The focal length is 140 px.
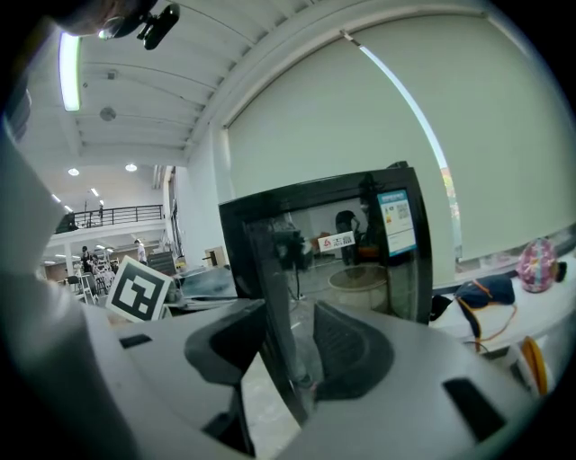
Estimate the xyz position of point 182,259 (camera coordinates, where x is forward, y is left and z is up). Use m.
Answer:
(2.990, 2.786, -0.742)

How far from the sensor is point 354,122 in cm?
68.1

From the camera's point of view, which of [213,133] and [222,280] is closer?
[222,280]

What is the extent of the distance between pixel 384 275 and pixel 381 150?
0.781 metres

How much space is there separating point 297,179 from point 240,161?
32.62 inches

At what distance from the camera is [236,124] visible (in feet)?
4.570

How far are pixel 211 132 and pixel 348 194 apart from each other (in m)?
2.004

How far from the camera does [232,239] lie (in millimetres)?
216

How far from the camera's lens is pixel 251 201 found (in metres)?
0.214

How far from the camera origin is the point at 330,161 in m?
0.821

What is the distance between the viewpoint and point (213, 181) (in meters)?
1.374

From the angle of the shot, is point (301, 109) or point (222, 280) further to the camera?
point (222, 280)

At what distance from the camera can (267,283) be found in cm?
21.9

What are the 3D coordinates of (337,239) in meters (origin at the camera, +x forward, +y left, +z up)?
(0.211, -0.079, -0.014)

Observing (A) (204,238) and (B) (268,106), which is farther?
(A) (204,238)

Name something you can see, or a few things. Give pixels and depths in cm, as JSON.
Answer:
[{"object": "door", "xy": [352, 252], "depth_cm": 21.0}]

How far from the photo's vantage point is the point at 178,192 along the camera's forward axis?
2.575 m

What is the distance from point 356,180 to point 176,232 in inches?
226.89
